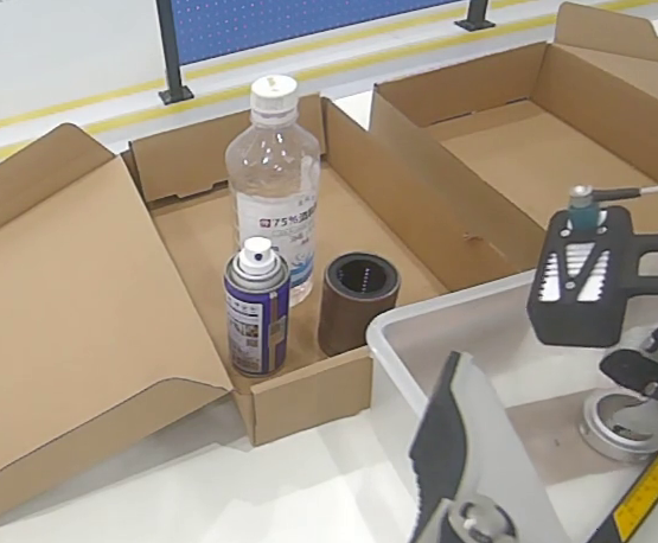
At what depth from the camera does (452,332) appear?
1.283 feet

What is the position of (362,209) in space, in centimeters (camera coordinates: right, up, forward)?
(3.0, 6.0, 58.9)

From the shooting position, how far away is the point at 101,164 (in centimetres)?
53.2

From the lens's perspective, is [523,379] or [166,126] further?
[166,126]

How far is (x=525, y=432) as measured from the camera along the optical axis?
42.2 cm

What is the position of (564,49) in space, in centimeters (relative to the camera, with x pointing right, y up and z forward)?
(24.2, 23.4, 70.3)

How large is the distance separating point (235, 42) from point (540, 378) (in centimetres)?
245.2

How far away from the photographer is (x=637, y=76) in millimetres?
684

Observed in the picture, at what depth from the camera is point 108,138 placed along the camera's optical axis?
2.250m

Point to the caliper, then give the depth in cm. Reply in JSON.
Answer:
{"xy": [640, 504], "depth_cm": 38.2}

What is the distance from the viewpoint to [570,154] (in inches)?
26.51

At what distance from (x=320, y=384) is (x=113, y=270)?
0.188 metres

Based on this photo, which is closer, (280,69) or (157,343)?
(157,343)

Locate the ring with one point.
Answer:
(614, 432)

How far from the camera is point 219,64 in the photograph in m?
2.677

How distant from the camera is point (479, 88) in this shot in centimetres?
71.0

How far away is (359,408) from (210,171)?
0.991ft

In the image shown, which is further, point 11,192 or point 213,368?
point 11,192

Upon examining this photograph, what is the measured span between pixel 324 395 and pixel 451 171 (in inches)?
10.39
